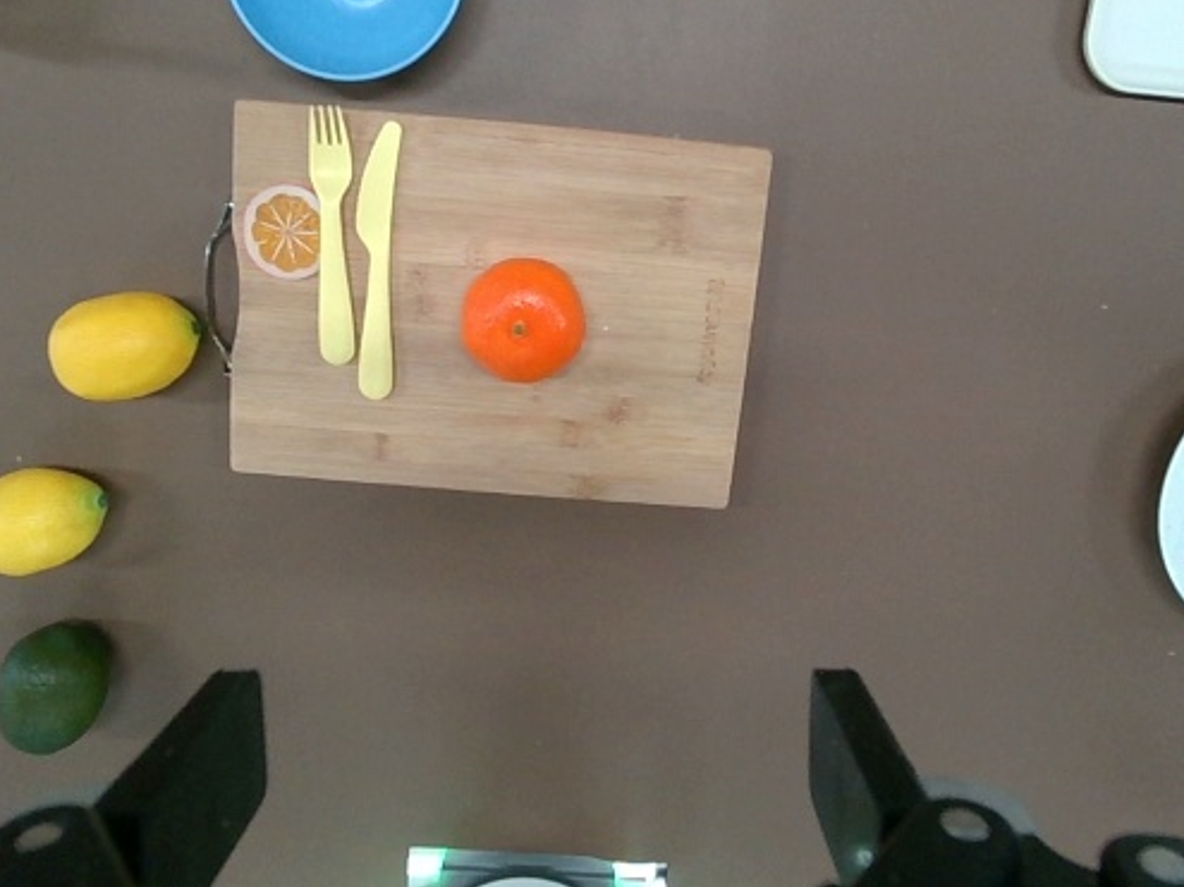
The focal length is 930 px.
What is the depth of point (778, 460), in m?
0.63
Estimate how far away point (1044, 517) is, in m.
0.65
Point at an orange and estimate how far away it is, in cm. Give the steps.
Location: (525, 316)
Edges: (462, 320), (584, 320)
Size in pixels = 584 − 462 = 122 px
Physical size ≈ 7.1 cm
Depth = focal length × physical size ÷ size in pixels = 930 × 7.1 ÷ 122 = 54.1 cm
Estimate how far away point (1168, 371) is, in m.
0.63
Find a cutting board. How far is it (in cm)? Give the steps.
Location: (651, 223)
Edges: (240, 286), (750, 327)
Size in pixels = √((750 − 240)² + (327 − 286)²) = 512 px
Physical size ≈ 32.4 cm
Depth = focal length × physical size ÷ size in pixels = 930 × 32.4 ÷ 512 = 58.9 cm
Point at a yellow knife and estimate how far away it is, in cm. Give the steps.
Location: (376, 197)
Edges: (372, 398), (380, 128)
Size in pixels = √((380 − 372)² + (398 − 128)²) = 270 px
Physical size ≈ 17.0 cm
Depth = focal length × physical size ÷ size in pixels = 930 × 17.0 ÷ 270 = 58.6 cm
